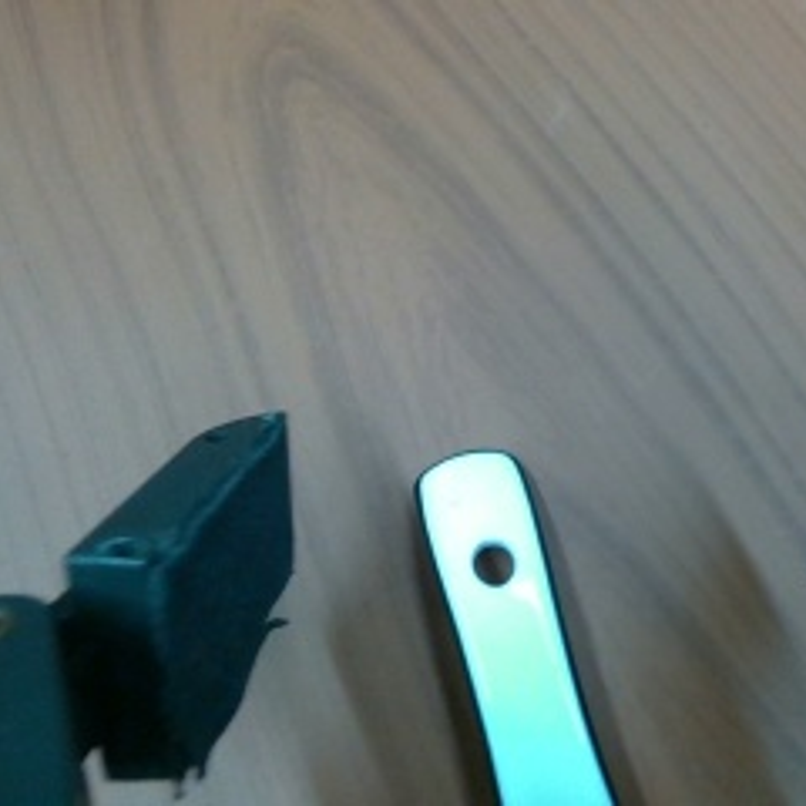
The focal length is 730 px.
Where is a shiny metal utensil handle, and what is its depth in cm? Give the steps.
Pixel: (512, 639)
Edge pixels: (457, 650), (561, 622)
Size in the image = sqrt((561 - 457)**2 + (650 - 622)**2) = 108 px
Physical size ~ 1.5 cm
Depth = focal length * physical size / size in the image = 730 * 1.5 / 108 = 10.1 cm
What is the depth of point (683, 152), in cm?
14.5
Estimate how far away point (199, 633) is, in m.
0.07
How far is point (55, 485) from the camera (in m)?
0.12
